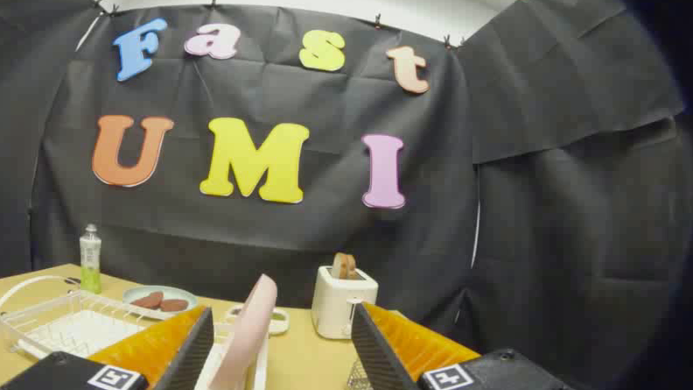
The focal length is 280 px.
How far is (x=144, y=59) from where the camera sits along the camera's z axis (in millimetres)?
770

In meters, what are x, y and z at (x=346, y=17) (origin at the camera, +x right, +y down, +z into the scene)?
(0.062, -0.984, 1.112)

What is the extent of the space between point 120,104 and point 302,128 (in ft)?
2.313

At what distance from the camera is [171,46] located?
2.695ft

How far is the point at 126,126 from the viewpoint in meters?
0.745

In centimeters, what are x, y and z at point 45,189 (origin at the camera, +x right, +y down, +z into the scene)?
(-107.9, -3.0, 57.4)

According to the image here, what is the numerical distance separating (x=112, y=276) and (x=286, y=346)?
2.301 ft

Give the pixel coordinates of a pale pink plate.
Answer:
(247, 339)

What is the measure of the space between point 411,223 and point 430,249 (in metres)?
0.137

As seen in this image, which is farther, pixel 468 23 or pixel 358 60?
pixel 468 23

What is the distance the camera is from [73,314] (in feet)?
0.988

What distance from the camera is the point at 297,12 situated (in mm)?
1035

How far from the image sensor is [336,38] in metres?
1.074

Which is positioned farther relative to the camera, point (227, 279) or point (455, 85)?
point (455, 85)

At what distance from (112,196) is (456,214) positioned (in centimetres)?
126.4

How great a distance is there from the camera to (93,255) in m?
0.467

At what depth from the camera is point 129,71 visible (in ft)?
2.439
